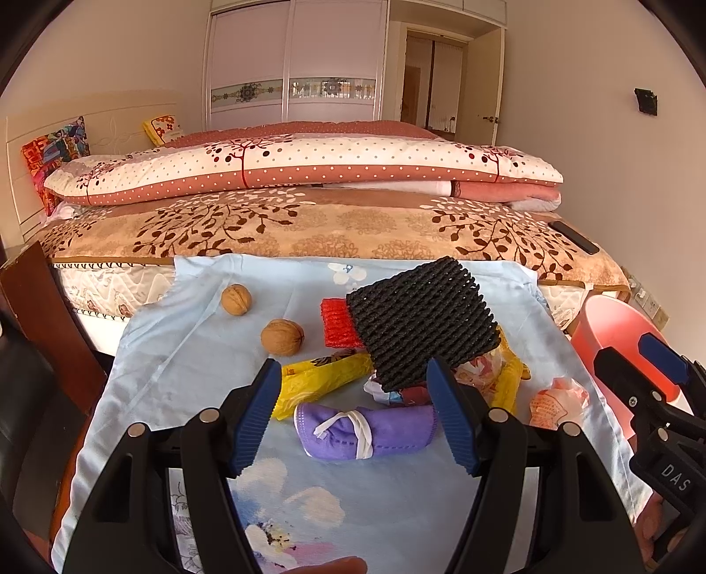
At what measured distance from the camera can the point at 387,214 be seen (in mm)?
498

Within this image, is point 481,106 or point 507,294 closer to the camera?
point 507,294

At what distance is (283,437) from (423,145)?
613 mm

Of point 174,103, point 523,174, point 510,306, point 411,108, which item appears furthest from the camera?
point 411,108

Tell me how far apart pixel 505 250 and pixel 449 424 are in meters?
0.443

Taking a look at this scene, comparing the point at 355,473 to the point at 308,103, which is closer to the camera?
the point at 355,473

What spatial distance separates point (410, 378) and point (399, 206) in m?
0.431

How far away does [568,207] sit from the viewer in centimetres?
131.6

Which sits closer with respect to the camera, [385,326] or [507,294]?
[385,326]

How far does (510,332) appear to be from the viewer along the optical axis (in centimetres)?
28.1

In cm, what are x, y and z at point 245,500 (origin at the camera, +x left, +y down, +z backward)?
(7.1, 13.8, -13.0)

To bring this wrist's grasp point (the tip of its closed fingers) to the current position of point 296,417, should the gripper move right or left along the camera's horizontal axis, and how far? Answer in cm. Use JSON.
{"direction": "left", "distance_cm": 3.7}

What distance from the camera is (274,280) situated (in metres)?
0.326

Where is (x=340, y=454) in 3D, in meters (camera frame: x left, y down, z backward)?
(0.009, 0.107, -0.156)

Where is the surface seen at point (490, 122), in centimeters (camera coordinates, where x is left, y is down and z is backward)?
(-132.5, -163.8, -202.0)

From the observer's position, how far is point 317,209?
1.651 feet

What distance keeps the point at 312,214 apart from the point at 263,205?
4.49 inches

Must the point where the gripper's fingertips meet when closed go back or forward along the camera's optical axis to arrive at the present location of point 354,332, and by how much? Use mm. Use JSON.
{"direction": "forward", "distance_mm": 69}

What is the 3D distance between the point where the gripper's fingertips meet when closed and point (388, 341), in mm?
53

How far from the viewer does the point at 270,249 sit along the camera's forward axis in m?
0.405

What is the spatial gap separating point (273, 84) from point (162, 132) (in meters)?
1.239

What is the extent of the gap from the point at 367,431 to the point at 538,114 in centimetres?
238.2

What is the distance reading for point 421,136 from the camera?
1.214 m

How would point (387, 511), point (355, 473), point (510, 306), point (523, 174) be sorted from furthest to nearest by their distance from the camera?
point (523, 174) → point (510, 306) → point (355, 473) → point (387, 511)

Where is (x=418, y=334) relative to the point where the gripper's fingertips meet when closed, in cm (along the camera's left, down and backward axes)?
(-4.4, -0.6, -4.8)

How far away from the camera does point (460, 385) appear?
0.092 meters

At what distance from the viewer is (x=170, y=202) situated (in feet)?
1.796
